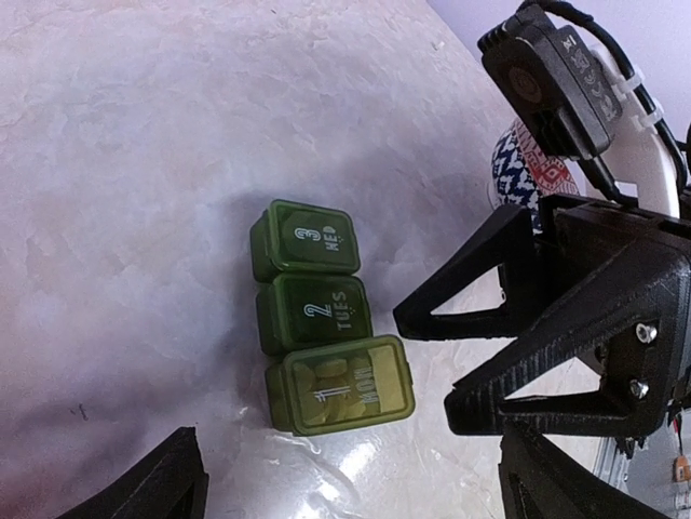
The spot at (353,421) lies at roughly 11.6 centimetres from the camera.
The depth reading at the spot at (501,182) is 26.9 centimetres.
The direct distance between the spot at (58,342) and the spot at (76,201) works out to 5.4 centimetres.
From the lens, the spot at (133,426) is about 10.6 centimetres away.
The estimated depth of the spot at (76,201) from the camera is 12.0 centimetres.
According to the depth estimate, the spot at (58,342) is 10.1 centimetres from the camera.
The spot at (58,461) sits 8.6 centimetres from the camera.
